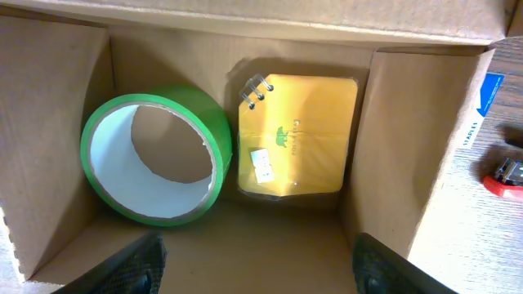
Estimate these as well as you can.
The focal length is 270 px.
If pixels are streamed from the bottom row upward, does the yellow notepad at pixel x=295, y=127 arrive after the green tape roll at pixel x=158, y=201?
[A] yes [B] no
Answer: [A]
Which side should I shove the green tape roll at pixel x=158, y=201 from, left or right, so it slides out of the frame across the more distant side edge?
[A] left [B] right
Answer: [A]
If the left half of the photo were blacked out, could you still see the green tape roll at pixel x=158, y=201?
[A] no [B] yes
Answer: [A]
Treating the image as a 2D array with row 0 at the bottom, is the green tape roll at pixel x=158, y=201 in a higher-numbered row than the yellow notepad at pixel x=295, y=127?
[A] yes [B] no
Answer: [B]
